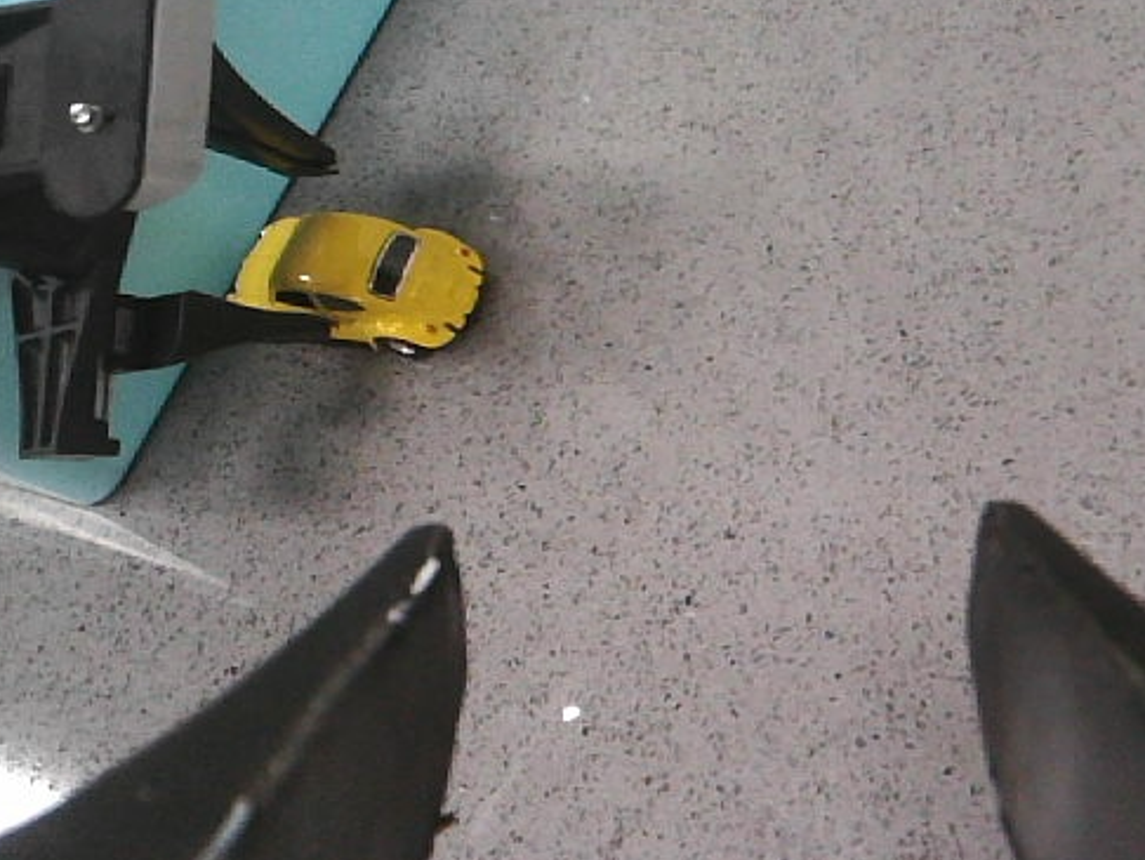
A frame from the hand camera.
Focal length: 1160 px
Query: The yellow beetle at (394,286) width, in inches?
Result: My estimate is 1.8 in.
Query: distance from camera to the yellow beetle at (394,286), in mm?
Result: Approximately 413 mm.
